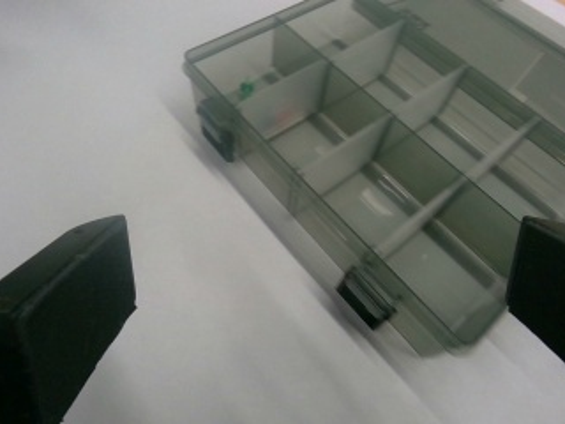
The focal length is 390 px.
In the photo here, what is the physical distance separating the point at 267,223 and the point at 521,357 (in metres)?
0.141

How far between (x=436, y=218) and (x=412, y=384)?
0.285ft

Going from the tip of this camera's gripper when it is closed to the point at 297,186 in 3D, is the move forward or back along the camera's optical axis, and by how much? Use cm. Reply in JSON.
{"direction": "forward", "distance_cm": 6.5}

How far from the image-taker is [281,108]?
0.215 meters

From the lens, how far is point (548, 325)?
8.1cm

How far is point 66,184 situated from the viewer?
21.1 cm

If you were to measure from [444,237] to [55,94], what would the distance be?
0.249 metres

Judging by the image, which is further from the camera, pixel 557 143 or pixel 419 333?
pixel 557 143

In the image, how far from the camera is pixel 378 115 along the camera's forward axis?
7.96 inches

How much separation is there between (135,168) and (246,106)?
3.01 inches

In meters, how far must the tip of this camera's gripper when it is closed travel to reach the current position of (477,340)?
0.082

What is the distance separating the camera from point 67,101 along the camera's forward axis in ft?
0.784

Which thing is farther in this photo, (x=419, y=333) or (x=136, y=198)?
(x=136, y=198)

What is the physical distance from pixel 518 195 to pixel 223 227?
174mm

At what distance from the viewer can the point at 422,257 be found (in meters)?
0.202

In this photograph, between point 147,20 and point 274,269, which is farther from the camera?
point 147,20

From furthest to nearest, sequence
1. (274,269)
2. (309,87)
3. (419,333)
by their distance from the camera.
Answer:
(309,87)
(274,269)
(419,333)

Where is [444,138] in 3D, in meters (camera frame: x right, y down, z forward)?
(0.103, -0.047, 0.244)

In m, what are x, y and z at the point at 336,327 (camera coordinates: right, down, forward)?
(0.026, 0.055, 0.184)

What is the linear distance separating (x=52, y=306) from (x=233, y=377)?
0.125 meters

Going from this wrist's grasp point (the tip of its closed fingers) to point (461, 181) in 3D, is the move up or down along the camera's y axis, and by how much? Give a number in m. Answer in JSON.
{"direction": "up", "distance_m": 0.021}

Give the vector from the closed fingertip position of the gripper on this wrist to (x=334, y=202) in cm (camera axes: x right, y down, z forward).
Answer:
(2.1, -1.2, 10.3)

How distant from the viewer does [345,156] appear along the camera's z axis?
0.632 feet

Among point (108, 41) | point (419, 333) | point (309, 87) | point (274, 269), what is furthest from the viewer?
point (108, 41)

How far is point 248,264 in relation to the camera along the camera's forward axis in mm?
196

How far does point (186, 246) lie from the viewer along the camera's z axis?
19.9 centimetres

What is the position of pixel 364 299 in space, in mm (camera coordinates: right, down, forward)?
(36, 38, 167)
